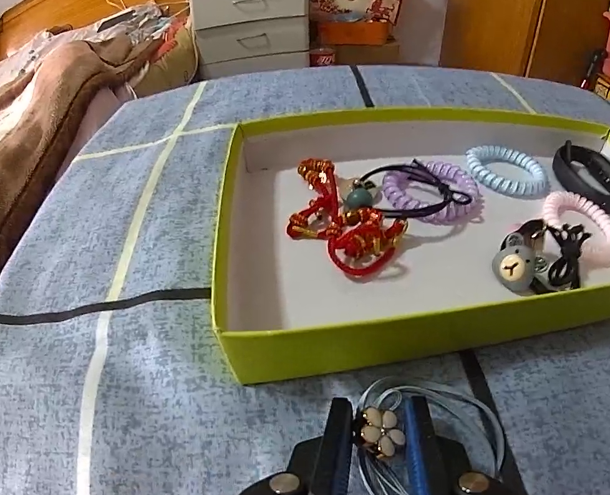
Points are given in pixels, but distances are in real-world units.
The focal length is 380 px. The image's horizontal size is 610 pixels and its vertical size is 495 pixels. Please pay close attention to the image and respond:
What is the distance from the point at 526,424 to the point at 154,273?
0.578 feet

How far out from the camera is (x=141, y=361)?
0.476 feet

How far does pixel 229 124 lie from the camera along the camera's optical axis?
0.29m

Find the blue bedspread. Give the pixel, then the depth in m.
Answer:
[71, 442], 0.119 m

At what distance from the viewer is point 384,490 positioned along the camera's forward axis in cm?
10.3

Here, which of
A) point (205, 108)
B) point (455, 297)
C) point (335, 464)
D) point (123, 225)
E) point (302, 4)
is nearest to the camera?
point (335, 464)

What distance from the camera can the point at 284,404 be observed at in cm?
12.8

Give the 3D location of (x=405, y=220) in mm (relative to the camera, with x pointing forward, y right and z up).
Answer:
(173, 46, 13)

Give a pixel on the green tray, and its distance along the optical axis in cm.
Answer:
(445, 333), 12.1 cm

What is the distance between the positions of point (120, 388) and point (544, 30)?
117.7cm

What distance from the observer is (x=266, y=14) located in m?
1.10

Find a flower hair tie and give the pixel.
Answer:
(378,433)

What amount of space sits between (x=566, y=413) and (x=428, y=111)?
0.618 ft

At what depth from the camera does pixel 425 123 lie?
22.6 cm

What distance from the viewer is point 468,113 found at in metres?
0.22

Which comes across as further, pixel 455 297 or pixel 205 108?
pixel 205 108

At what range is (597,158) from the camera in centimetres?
21.2

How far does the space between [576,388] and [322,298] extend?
11.3cm

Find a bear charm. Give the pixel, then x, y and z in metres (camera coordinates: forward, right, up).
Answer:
(514, 268), at (0.146, 0.088, -0.007)

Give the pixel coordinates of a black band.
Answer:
(592, 174)

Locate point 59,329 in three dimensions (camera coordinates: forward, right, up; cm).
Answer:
(16.0, -12.5, -3.4)

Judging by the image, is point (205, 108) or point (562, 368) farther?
point (205, 108)
